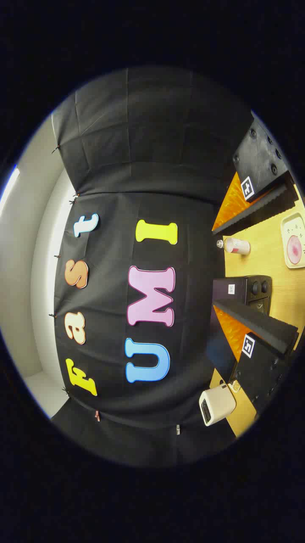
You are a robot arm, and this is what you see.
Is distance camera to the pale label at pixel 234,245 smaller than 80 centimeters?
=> yes
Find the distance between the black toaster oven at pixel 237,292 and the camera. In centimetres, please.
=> 32.5 centimeters
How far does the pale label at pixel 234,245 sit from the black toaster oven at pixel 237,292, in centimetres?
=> 19.9 centimeters
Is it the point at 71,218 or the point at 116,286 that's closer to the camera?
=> the point at 116,286
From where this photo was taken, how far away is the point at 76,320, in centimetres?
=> 77.5 centimeters
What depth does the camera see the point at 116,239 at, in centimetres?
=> 88.7 centimeters
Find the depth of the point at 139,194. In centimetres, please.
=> 96.1 centimeters
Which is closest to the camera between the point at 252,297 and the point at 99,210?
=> the point at 252,297
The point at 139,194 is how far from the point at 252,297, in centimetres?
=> 104.2 centimeters
